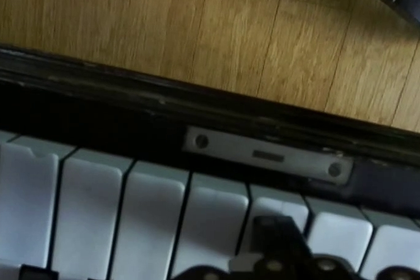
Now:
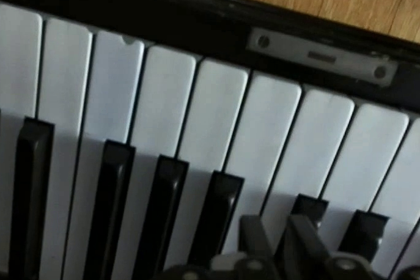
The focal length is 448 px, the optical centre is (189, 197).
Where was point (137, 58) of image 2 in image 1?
[52, 171]
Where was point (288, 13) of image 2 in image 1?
[227, 102]
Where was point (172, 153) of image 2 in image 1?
[102, 276]
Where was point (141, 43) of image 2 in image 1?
[55, 155]
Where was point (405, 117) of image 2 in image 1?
[368, 222]
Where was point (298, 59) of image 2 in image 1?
[242, 159]
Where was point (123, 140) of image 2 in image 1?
[42, 264]
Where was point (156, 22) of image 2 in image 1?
[75, 125]
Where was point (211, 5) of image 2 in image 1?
[139, 102]
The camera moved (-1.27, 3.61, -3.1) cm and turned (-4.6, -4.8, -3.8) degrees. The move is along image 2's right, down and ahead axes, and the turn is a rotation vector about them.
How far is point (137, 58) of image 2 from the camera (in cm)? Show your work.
In image 1: (52, 171)
Lens distortion: small
Corrected for the turn = (52, 171) rotated by (4.6, 4.8, 3.8) degrees = (94, 128)
Shift in y = 128 - 58 = 70 px
Pixels from centre = 128 - 197 = -69 px
Depth = (focal length * move down - pixels from centre * move ahead) / shift = (448 * 3.61 - (-69) * (-3.1)) / 70 = (1617.28 - 213.9) / 70 = 1403.38 / 70 = 20.0 cm
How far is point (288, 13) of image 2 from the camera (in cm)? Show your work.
In image 1: (227, 102)
Lens distortion: small
Corrected for the turn = (227, 102) rotated by (4.6, 4.8, 3.8) degrees = (274, 66)
Shift in y = 66 - 13 = 53 px
Pixels from centre = 66 - 197 = -131 px
Depth = (focal length * move down - pixels from centre * move ahead) / shift = (448 * 3.61 - (-131) * (-3.1)) / 53 = (1617.28 - 406.1) / 53 = 1211.18 / 53 = 22.9 cm
